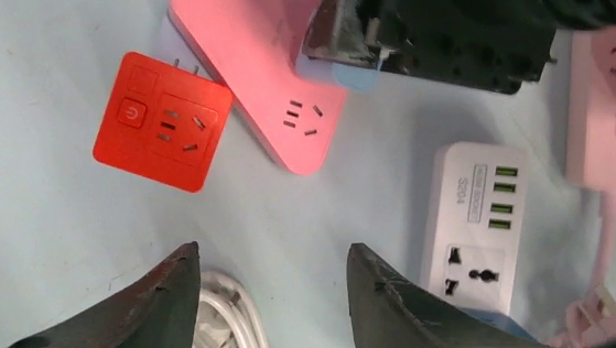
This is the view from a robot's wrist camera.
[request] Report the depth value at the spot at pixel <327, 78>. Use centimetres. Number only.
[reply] 24.3
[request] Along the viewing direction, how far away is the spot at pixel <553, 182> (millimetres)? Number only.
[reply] 314
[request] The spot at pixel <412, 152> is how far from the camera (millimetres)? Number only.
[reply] 319
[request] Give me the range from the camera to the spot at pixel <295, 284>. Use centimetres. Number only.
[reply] 32.6
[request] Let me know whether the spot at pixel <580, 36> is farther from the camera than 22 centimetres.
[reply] yep
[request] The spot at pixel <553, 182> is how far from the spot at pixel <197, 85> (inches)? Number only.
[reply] 9.1
